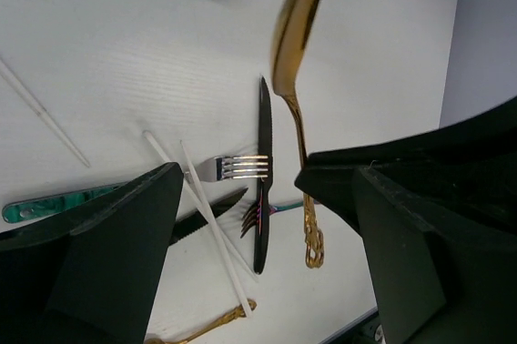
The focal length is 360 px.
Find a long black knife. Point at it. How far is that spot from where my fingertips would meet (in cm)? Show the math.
Where the fingertips would meet: at (268, 171), depth ~ 14.9 cm
Long black knife: at (265, 118), depth ~ 37.3 cm
Ahead = object depth - fingertip depth = 37.3 - 14.9 = 22.4 cm
Right of the fingertips ~ -1.1 cm
Down from the fingertips ~ -3.0 cm
Distance = sqrt(ahead**2 + right**2 + down**2) = sqrt(22.4**2 + (-1.1)**2 + (-3.0)**2) = 22.6 cm
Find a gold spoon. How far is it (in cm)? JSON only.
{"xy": [301, 2], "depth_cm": 11.4}
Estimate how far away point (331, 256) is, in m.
0.510
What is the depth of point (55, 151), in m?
0.241
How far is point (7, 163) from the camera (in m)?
0.222
